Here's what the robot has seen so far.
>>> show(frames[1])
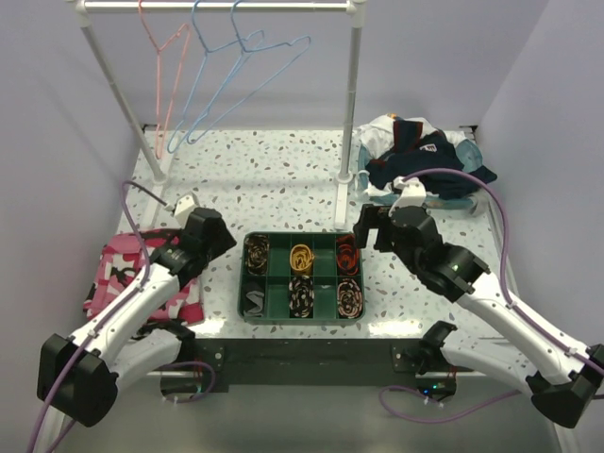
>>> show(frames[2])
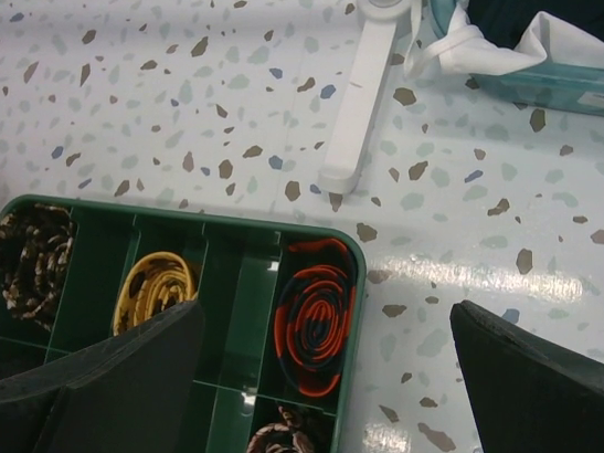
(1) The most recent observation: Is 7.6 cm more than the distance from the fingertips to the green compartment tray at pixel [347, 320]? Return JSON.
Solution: {"estimate": false}
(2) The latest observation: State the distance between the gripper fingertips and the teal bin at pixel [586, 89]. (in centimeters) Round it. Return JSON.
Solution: {"estimate_cm": 25}
